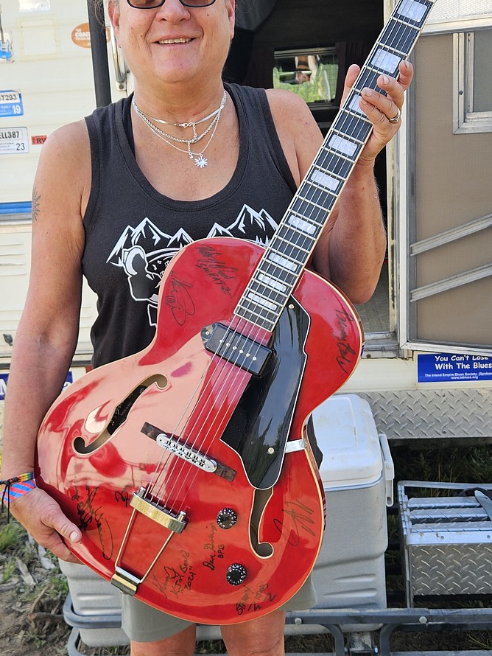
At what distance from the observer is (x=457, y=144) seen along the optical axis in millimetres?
2823

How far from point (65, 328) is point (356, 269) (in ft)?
2.05

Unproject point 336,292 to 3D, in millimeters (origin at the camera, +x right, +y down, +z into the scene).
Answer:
(178, -70, 1663)

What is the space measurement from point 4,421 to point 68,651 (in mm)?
1395

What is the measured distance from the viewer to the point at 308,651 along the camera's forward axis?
2.89 meters

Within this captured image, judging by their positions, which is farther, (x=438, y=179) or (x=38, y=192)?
(x=438, y=179)

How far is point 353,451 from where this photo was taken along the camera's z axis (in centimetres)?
266

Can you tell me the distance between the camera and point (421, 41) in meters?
2.83

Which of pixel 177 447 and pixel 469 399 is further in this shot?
pixel 469 399

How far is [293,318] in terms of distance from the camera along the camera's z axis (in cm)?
163

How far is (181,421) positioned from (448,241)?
159cm

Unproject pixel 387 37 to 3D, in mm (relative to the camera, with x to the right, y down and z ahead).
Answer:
(272, -558, 1647)

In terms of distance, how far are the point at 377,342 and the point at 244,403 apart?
1603 millimetres

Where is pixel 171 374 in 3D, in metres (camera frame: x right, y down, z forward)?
(-0.14, 0.09, 1.63)

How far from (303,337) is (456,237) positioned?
1419 millimetres

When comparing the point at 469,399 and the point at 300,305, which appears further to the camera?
the point at 469,399

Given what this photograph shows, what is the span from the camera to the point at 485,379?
3.06 metres

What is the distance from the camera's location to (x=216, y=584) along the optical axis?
1.63 metres

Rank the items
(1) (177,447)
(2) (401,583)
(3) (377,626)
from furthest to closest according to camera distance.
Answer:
(2) (401,583) → (3) (377,626) → (1) (177,447)

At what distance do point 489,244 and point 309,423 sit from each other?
1330mm

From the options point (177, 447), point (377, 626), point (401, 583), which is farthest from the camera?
point (401, 583)

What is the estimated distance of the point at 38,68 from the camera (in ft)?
9.96

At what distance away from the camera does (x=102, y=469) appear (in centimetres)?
164
